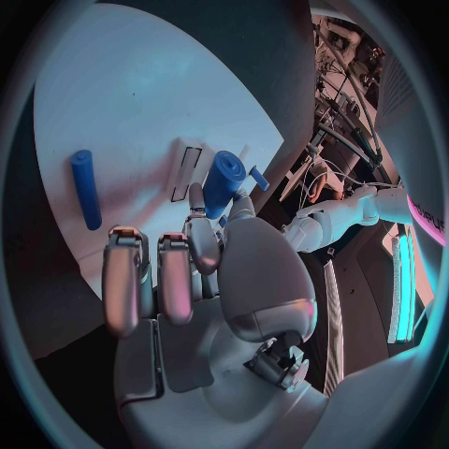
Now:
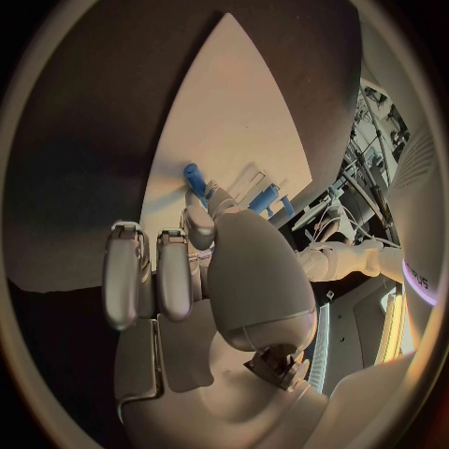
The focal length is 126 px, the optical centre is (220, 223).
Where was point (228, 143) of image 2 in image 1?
[119, 132]
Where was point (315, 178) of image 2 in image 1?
[287, 136]
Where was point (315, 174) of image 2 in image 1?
[286, 132]
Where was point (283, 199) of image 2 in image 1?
[252, 172]
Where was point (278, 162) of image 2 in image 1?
[220, 126]
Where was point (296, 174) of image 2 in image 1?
[258, 136]
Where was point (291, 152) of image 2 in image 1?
[236, 107]
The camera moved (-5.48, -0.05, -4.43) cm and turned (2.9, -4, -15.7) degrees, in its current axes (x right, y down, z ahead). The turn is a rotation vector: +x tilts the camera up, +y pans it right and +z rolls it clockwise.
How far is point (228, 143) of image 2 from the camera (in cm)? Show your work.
In image 1: (119, 132)
Lens distortion: too large to triangulate
Depth by eye ≈ 11.0 cm
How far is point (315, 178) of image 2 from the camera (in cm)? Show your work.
In image 1: (287, 136)
Lens distortion: too large to triangulate
Depth by eye ≈ 31.8 cm
